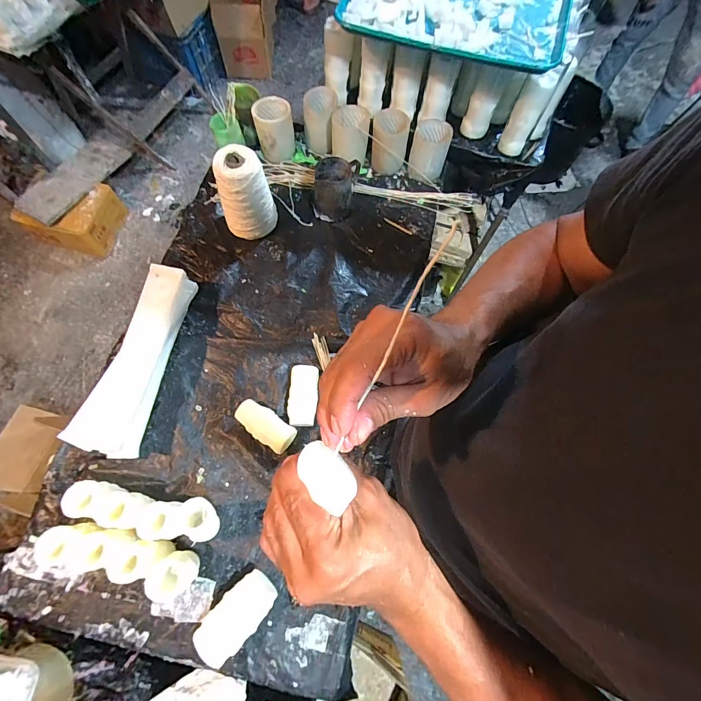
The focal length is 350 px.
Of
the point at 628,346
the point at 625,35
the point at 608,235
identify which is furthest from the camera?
the point at 625,35

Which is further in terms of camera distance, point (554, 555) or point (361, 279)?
point (361, 279)

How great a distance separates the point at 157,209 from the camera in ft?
6.305

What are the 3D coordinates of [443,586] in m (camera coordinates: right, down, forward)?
(0.067, 0.169, 0.254)

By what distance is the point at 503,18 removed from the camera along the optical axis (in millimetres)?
698

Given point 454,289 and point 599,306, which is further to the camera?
point 454,289

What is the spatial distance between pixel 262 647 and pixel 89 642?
0.296 m

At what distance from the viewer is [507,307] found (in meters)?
0.323

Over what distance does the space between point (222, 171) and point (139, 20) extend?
2170 mm

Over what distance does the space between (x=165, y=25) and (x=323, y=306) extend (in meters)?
2.379

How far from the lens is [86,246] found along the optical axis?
175.2cm

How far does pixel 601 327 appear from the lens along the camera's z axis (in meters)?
0.227

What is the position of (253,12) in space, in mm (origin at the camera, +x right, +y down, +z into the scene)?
(-569, -1990, 2076)

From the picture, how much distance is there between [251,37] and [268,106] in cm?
193.3

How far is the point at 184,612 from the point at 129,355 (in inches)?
18.02

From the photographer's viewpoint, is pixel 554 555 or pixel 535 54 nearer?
pixel 554 555

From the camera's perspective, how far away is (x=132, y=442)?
2.203ft

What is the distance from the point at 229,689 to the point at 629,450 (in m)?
0.694

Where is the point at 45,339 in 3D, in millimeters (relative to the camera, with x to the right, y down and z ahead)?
(-1406, -50, 1624)

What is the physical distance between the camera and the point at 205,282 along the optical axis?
814 millimetres

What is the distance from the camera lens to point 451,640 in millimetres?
246

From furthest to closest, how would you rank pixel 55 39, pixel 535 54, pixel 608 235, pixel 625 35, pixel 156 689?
pixel 625 35 > pixel 55 39 > pixel 535 54 > pixel 156 689 > pixel 608 235

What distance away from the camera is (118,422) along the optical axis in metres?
0.658
